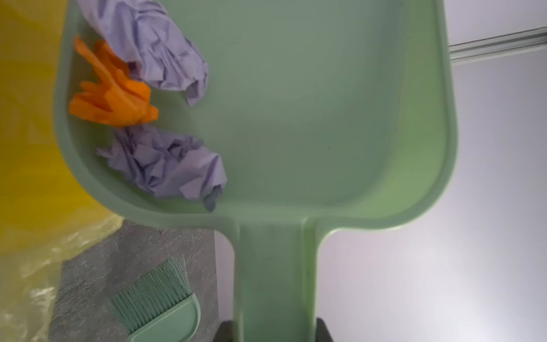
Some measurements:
What depth does the camera see the spot at (325, 312) at?

78.2 centimetres.

Guess how far the spot at (228, 55) is from the lens.

12.3 centimetres.

Which is the more distant of the spot at (250, 126) and the spot at (526, 325)?

The spot at (526, 325).

What distance separates the spot at (235, 143) from the camera?

11.9 centimetres.

What is the true 3D distance from the spot at (250, 126) to the spot at (228, 55)?

3.2 centimetres.

